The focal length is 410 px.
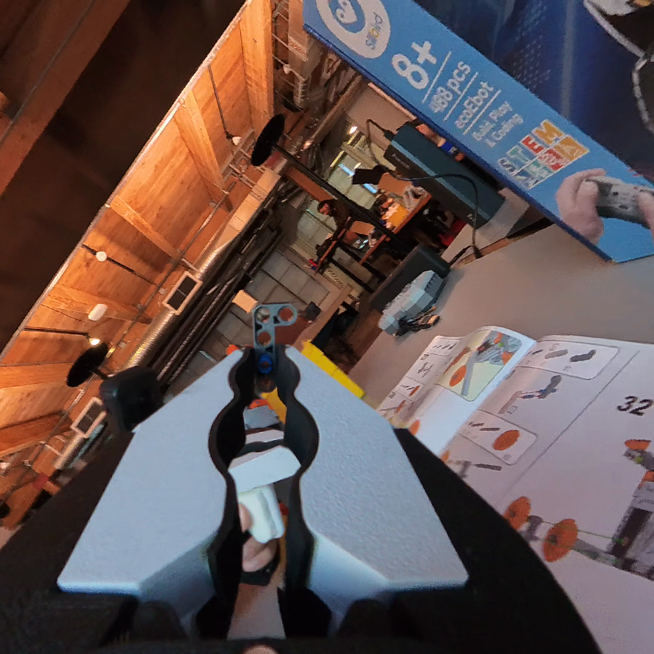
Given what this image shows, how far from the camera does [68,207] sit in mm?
2730

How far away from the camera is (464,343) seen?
33.6 centimetres

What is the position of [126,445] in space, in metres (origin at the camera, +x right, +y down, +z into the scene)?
(-0.044, 0.026, 0.082)

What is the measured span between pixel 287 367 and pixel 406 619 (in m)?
0.072

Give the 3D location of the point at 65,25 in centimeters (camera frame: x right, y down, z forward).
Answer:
(-172.7, -193.1, 278.3)

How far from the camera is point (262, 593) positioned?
0.336 m

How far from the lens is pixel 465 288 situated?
1.651 ft

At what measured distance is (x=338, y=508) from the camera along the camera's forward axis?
0.239ft

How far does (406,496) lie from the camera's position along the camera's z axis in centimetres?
7.7

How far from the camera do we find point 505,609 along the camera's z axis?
2.34 inches

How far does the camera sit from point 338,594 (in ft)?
0.213

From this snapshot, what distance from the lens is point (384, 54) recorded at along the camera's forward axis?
0.238 metres

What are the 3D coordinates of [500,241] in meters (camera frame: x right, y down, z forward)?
(0.193, -0.090, 0.530)

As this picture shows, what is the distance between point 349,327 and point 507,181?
1.717 meters
